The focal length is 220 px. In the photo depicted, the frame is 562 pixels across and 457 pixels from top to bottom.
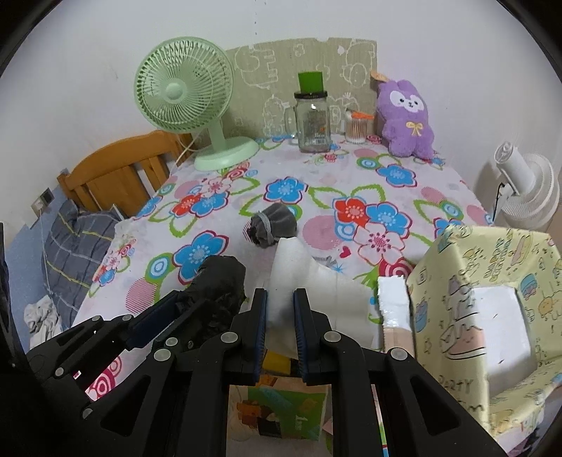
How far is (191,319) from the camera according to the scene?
0.379 ft

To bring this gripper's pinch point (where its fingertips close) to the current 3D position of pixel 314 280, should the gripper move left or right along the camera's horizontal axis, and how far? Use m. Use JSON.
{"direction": "right", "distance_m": 0.022}

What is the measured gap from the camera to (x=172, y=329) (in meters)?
0.10

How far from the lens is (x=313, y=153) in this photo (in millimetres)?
454

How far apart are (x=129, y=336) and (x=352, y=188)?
35.4 centimetres

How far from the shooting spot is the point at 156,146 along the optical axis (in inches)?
22.81

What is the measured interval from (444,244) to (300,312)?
0.12m

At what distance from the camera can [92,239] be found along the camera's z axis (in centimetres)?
63.9

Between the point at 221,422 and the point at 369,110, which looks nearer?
the point at 221,422

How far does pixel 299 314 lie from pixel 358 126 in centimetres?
49.8

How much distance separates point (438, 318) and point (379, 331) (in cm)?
6.9

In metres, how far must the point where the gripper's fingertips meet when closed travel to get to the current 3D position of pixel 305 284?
0.02

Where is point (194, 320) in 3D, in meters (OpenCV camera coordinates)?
(-0.051, 0.048, 0.117)

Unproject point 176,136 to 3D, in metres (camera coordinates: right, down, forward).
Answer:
(-0.312, -0.314, 0.547)

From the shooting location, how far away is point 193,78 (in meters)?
0.28

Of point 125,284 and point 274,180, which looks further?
point 274,180

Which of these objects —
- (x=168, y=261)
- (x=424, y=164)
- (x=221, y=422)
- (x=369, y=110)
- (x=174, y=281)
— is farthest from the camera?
(x=369, y=110)

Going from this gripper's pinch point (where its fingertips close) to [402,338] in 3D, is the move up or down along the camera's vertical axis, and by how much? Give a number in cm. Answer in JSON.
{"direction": "down", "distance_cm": 5.1}

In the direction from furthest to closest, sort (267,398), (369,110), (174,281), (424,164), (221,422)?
1. (369,110)
2. (424,164)
3. (174,281)
4. (267,398)
5. (221,422)

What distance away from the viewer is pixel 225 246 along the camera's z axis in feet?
0.95

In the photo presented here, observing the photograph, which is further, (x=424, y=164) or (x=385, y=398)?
(x=424, y=164)

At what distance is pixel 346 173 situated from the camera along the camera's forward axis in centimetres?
38.0

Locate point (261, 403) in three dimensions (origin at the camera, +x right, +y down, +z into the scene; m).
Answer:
(-0.012, 0.113, 0.120)

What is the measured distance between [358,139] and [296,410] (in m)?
0.54

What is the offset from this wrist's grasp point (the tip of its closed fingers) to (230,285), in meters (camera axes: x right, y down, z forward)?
(-0.038, -0.003, 0.027)

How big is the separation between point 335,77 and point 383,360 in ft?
1.95

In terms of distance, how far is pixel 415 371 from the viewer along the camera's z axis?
5.4 centimetres
